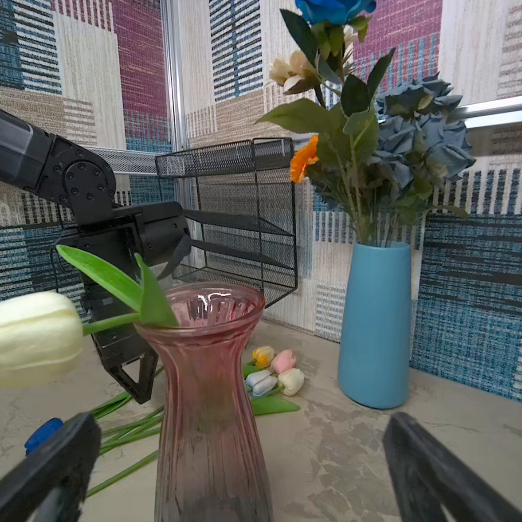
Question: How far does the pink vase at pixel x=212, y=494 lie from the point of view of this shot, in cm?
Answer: 21.3 centimetres

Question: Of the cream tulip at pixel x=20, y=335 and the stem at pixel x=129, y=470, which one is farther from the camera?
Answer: The stem

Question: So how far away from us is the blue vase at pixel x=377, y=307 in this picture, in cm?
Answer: 39.8 centimetres

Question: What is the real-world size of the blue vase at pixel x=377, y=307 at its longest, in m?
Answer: 0.212 metres

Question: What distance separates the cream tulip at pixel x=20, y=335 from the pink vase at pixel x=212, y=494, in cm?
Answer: 17.5 centimetres

